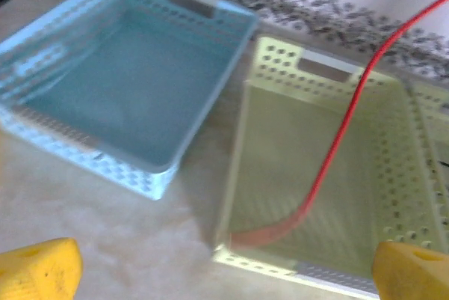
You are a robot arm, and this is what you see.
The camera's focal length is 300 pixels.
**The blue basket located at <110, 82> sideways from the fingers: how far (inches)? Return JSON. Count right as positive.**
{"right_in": -6.1}

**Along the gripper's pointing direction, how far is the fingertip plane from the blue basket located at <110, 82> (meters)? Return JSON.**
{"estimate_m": 0.317}

